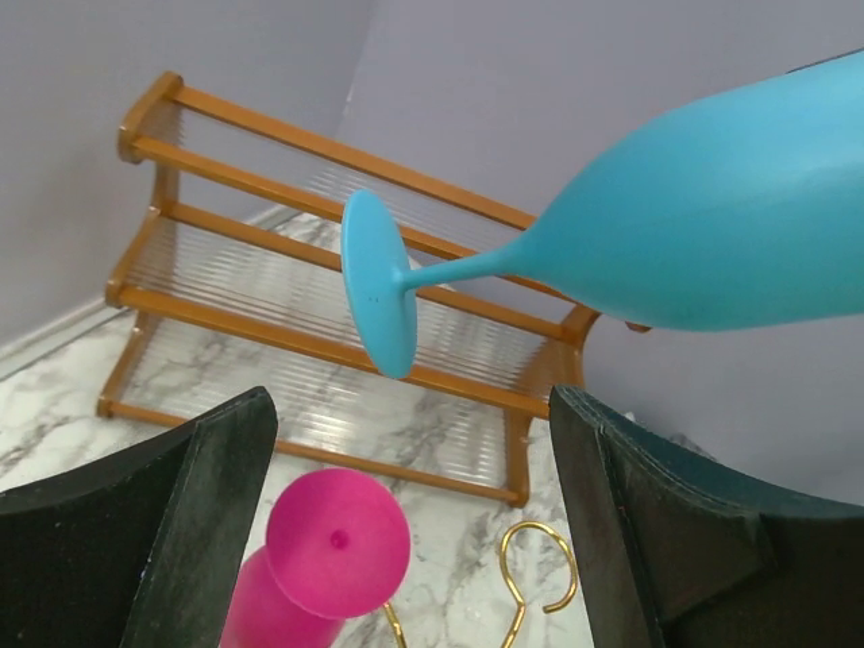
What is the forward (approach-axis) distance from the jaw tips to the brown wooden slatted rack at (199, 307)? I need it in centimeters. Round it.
25
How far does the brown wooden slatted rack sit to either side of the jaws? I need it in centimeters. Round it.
21 left
